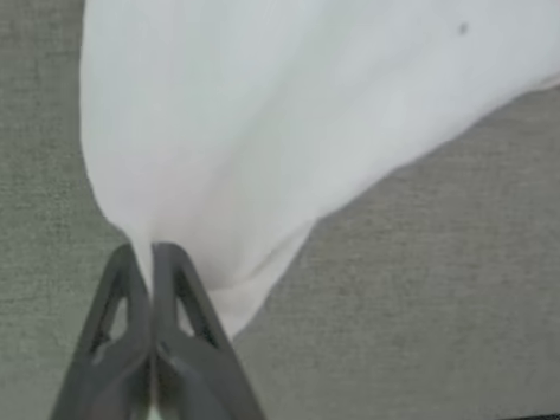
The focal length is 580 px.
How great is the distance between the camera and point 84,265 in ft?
0.49

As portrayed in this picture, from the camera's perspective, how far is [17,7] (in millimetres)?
128

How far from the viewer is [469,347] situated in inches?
7.40

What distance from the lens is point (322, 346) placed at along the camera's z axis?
0.18m

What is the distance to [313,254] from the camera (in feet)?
0.55

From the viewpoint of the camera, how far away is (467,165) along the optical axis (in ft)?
0.56

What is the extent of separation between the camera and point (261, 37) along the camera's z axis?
0.421 feet

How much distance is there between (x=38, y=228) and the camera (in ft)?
0.47

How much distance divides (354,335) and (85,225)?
0.08 m

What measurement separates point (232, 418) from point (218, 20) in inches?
3.43

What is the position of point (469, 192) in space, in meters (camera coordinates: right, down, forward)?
(0.050, -0.005, 0.172)

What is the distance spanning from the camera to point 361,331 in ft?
0.58

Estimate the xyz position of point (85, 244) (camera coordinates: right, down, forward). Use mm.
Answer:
(-51, 9, 148)

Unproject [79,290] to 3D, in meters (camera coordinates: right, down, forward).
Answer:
(-0.054, 0.022, 0.152)

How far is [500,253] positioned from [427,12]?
77 millimetres

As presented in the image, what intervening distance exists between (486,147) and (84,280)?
0.11 meters

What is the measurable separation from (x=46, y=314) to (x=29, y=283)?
0.033ft
